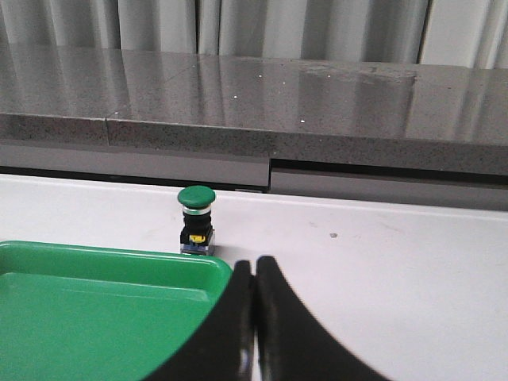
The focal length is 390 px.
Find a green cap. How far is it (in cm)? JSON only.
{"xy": [196, 196], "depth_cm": 39.0}
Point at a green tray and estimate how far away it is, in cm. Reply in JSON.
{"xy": [89, 313], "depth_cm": 34.6}
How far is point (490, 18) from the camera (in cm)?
96.2
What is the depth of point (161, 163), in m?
0.565
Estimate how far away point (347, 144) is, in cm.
50.4
